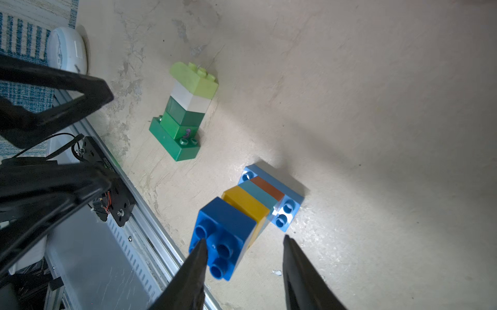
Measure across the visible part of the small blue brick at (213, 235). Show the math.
True size ≈ 3.1 cm
Edge pixels: (195, 225), (244, 253)
Apparent size = √((244 - 195)² + (253 - 225)²) = 56 px
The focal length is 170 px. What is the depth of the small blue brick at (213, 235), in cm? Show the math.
Distance from the camera = focal length × true size / apparent size = 170 × 3.1 / 56 = 9.4 cm
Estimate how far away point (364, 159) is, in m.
0.146
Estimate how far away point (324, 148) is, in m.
0.160
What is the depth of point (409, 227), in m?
0.136
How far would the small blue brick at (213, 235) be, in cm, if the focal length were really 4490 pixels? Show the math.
Distance from the camera = focal length × true size / apparent size = 4490 × 3.1 / 56 = 248.6 cm
